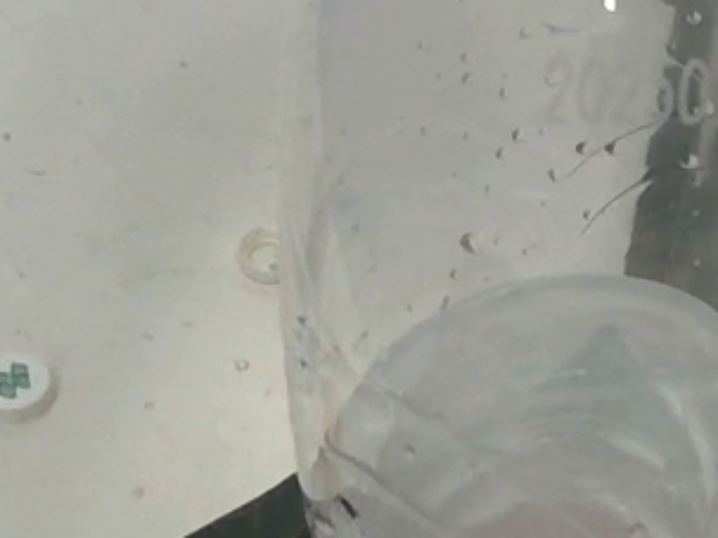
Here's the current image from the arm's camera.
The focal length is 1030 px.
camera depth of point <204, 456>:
49.1 centimeters
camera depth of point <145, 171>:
59.0 centimeters
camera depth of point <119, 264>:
55.0 centimeters
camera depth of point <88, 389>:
50.7 centimeters
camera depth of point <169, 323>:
53.2 centimeters
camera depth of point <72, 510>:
47.0 centimeters
